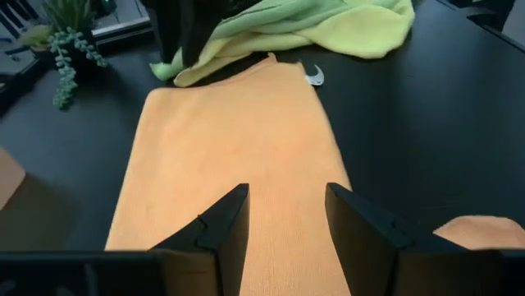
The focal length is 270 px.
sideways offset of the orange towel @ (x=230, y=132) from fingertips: 5 cm left.
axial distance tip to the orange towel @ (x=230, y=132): 17 cm.
